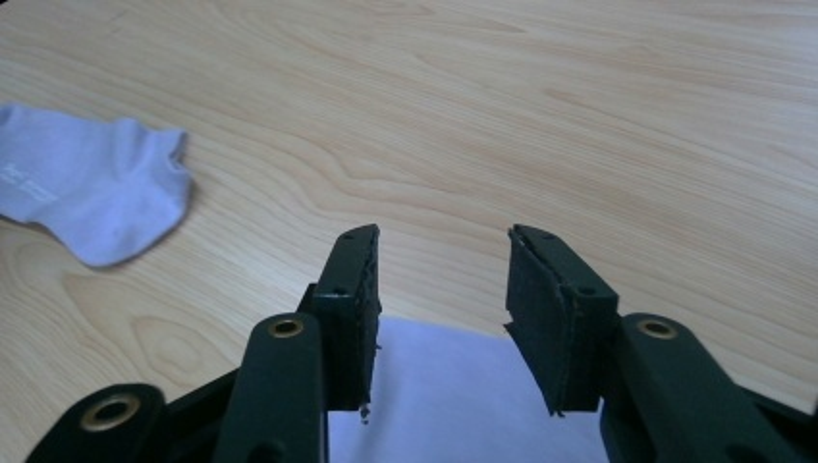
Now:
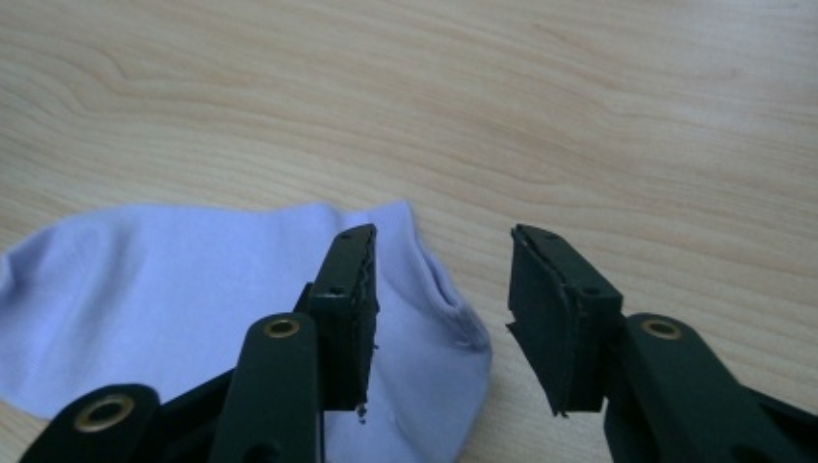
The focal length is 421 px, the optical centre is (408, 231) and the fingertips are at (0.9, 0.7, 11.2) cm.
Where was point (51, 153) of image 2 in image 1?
[291, 251]
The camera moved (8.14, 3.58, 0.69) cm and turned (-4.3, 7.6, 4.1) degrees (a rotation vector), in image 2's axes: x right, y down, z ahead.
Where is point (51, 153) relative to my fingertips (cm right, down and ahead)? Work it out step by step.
In image 1: (291, 251)
Lens distortion: small
Corrected for the turn = (291, 251) rotated by (4.3, -7.6, -4.1) degrees = (229, 230)
Parallax in x = 229 - 51 = 178 px
Pixels from centre = 229 - 408 = -179 px
Depth = (focal length * move right - pixels from centre * move ahead) / parallax = (421 * 8.14 - (-179) * 0.69) / 178 = (3426.94 - (-123.51)) / 178 = 3550.45 / 178 = 19.9 cm
Right of the camera ~ -17.1 cm
Down from the camera ~ -3.7 cm
Offset = (right, down, depth) - fingertips = (-17.1, -3.7, 19.9) - (0.9, 0.7, 11.2) = (-18.0, -4.4, 8.7) cm
Between the fingers? no
